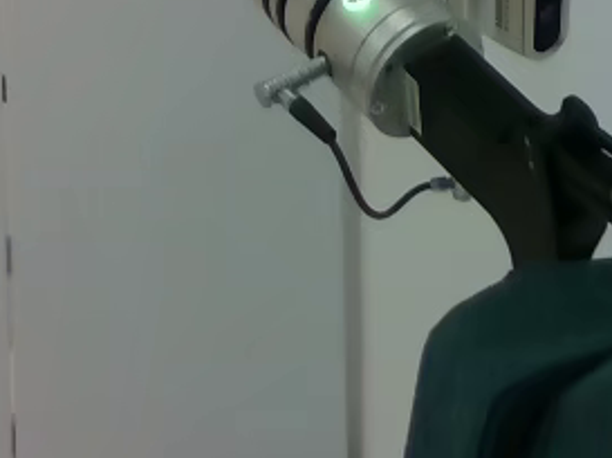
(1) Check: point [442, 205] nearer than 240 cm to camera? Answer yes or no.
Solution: yes
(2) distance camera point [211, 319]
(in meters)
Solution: ~1.546 m
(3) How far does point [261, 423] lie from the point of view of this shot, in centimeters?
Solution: ~156.1 cm
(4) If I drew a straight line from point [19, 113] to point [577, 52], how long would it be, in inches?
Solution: ~26.8 in
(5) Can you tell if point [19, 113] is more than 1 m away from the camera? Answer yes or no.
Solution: yes
